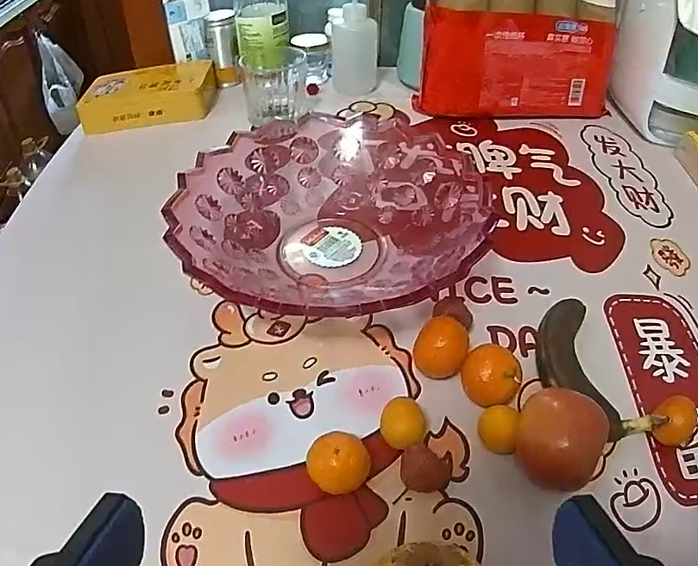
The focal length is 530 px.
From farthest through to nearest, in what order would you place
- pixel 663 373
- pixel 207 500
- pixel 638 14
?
pixel 638 14, pixel 663 373, pixel 207 500

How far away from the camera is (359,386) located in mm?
386

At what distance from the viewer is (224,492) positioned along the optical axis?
0.326 m

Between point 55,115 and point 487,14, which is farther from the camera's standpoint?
point 55,115

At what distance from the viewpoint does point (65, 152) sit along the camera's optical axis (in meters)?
0.635

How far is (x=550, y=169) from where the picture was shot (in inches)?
23.43

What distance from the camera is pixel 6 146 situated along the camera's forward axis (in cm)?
144.0

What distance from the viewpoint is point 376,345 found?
0.412m

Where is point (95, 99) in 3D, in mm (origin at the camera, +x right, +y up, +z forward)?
(-342, 262, 640)

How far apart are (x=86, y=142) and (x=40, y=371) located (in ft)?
1.259

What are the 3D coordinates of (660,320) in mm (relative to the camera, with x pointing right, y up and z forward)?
(291, -26, 436)

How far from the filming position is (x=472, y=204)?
0.445 metres

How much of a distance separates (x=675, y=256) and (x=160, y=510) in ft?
1.791

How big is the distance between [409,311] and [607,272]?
0.209 meters

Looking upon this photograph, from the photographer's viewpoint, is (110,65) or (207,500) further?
(110,65)

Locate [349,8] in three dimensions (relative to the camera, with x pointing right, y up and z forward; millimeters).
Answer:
(1, 366, 636)

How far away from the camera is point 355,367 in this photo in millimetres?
397

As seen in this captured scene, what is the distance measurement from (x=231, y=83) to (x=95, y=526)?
745mm

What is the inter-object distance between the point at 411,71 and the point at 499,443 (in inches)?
21.58

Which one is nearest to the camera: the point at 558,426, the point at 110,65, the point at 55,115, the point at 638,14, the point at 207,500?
the point at 558,426

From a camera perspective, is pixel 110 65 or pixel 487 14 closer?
pixel 487 14

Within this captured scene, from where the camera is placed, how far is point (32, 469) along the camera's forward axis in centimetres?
33.0

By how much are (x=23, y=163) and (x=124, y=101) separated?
1.180 meters
